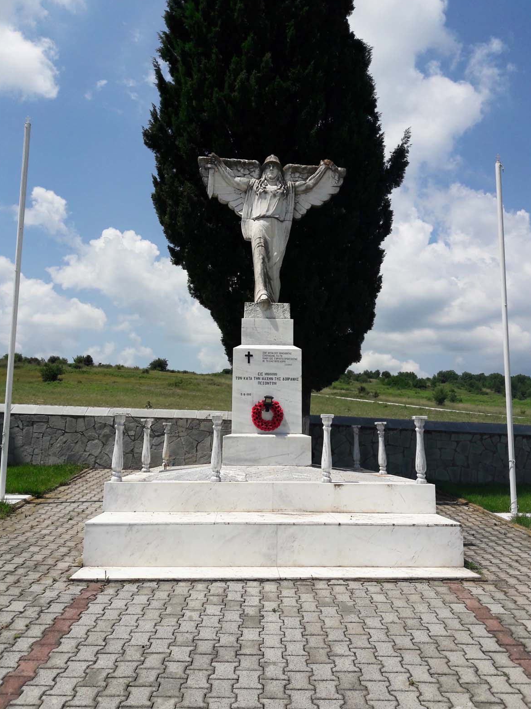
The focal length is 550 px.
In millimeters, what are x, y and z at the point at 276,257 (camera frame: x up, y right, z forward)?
(1441, 165, 8182)

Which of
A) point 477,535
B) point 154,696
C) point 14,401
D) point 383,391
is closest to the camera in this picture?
point 154,696

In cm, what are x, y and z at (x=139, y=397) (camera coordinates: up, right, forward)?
(-128, -376, 1649)

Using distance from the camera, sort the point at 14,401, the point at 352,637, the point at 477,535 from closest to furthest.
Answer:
the point at 352,637, the point at 477,535, the point at 14,401

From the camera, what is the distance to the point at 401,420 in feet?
38.8

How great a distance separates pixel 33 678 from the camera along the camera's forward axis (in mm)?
3060

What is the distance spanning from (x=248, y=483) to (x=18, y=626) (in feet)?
8.64

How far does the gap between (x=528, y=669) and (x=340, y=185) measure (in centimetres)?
694

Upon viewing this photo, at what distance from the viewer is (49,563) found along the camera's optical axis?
5331 mm

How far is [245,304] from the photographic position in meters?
7.98

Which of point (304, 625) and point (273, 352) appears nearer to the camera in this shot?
point (304, 625)

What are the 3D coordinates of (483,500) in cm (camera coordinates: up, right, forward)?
(-248, 369, 933)

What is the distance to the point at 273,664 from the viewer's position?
328 centimetres

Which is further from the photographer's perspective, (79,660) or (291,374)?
(291,374)

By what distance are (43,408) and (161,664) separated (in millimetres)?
9203

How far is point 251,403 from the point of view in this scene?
7.44m

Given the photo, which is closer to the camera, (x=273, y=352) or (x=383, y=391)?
(x=273, y=352)

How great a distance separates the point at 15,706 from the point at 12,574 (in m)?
2.43

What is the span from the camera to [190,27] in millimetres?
10353

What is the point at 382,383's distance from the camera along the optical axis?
30.1 metres

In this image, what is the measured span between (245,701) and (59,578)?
104 inches

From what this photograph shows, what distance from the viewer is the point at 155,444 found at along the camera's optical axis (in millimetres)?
11152

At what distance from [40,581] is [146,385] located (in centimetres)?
1512
